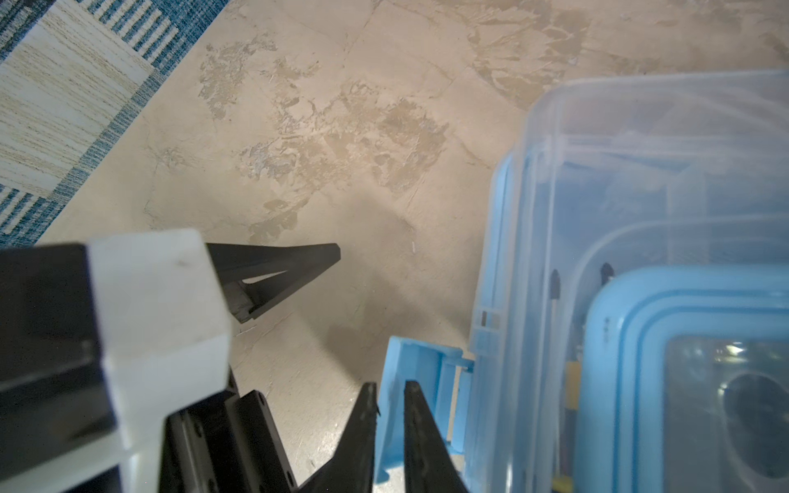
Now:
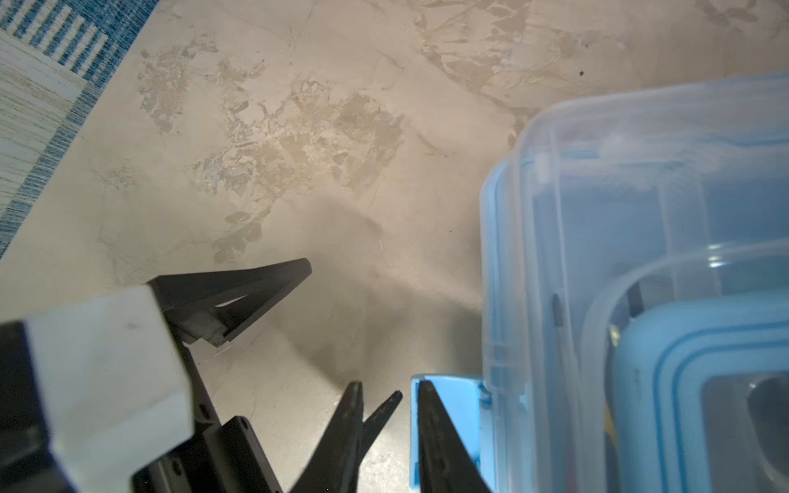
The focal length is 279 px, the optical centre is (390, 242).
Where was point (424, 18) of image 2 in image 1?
[478, 35]
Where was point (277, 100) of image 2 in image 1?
[327, 99]
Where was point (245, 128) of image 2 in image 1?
[292, 122]
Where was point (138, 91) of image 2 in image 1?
[198, 80]
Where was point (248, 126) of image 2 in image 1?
[295, 121]
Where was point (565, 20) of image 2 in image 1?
[623, 46]
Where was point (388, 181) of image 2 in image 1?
[427, 186]
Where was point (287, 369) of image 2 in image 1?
[307, 358]
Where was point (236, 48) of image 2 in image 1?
[293, 49]
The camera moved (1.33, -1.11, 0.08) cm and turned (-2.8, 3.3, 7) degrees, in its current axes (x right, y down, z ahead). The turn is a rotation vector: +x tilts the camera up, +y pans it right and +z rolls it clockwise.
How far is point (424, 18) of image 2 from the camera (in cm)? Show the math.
Same point in image 1: (478, 35)
Lens distortion: small, but non-square pixels can throw off triangulation
Estimated depth ~ 26.8 cm
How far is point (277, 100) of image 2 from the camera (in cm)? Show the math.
Same point in image 1: (327, 99)
Lens distortion: small, but non-square pixels can throw off triangulation
Estimated depth ~ 29.5 cm
